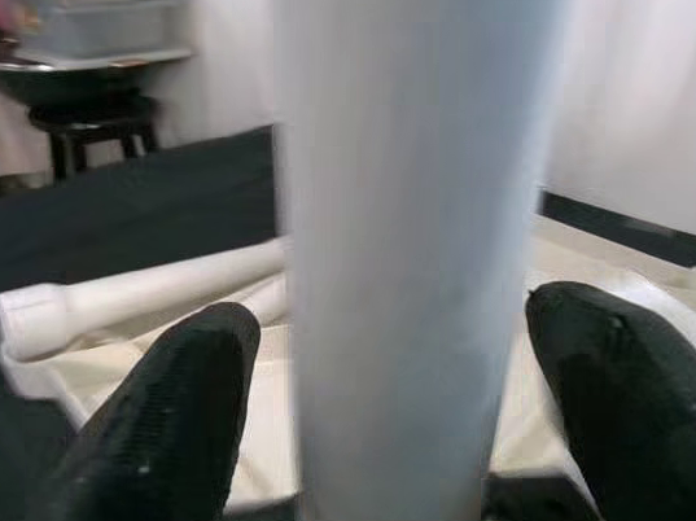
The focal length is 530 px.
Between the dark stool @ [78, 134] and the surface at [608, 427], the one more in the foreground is the surface at [608, 427].
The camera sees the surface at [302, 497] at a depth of four inches.
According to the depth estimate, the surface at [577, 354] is three inches from the camera.
